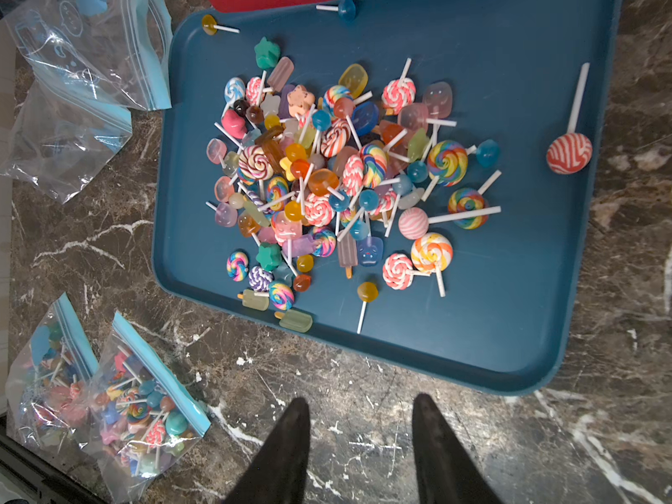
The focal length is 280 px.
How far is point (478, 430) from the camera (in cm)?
19.8
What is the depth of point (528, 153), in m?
0.182
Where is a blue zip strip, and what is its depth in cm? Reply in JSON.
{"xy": [195, 415], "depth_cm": 29.0}
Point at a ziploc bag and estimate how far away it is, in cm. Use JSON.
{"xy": [55, 364], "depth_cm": 36.7}
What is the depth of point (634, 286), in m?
0.166
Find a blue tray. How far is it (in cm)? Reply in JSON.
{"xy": [486, 337], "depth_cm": 19.2}
